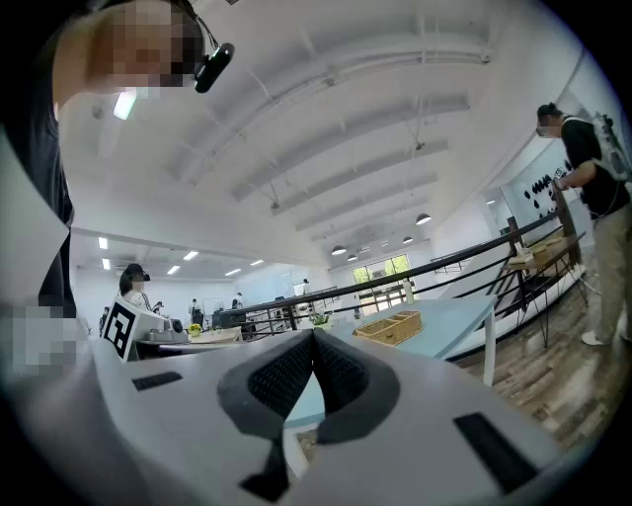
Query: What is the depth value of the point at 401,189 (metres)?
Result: around 4.39 m
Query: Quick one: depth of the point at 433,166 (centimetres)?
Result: around 349 cm
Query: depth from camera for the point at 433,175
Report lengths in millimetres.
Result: around 3885 mm
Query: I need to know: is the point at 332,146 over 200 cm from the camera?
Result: yes
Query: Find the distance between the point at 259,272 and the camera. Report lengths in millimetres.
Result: around 5868 mm
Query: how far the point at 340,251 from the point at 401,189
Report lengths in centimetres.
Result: around 304 cm
